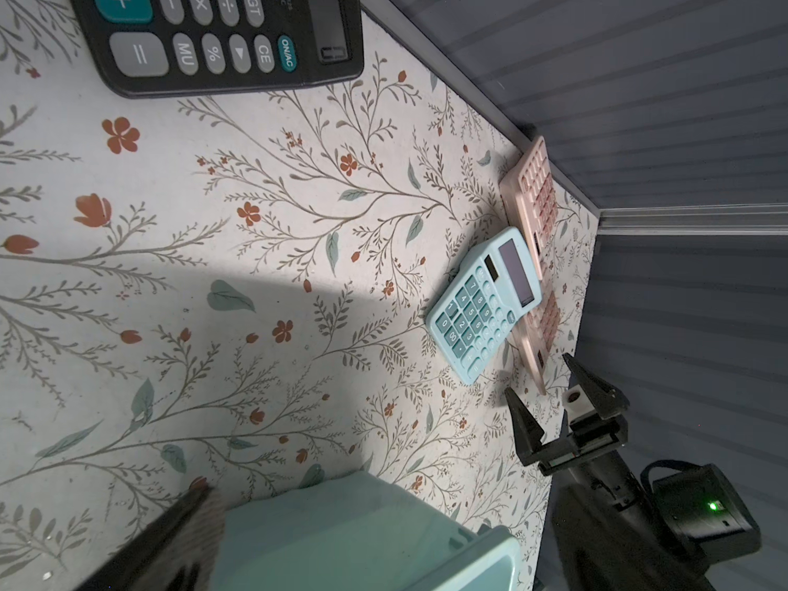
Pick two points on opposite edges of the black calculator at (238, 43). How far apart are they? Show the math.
Physical size ≈ 14.4 cm
Endpoints: (87, 43), (362, 43)
Size in the image = 362 - 87 = 275 px
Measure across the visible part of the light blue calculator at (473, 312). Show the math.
Physical size ≈ 14.9 cm
Endpoints: (441, 352), (527, 249)
Size in the image = √((527 - 441)² + (352 - 249)²) = 134 px
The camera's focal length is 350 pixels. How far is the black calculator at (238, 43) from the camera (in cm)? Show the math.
Depth = focal length × physical size / size in the image = 350 × 14.4 / 275 = 18.3 cm
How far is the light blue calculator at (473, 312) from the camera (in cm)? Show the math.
Depth = focal length × physical size / size in the image = 350 × 14.9 / 134 = 38.9 cm
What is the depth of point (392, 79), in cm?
29.7
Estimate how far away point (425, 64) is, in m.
0.33
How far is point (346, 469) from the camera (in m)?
0.32
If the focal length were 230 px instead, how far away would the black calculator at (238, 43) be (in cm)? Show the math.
Depth = focal length × physical size / size in the image = 230 × 14.4 / 275 = 12.0 cm
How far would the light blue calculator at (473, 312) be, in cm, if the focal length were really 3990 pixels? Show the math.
Depth = focal length × physical size / size in the image = 3990 × 14.9 / 134 = 443.7 cm
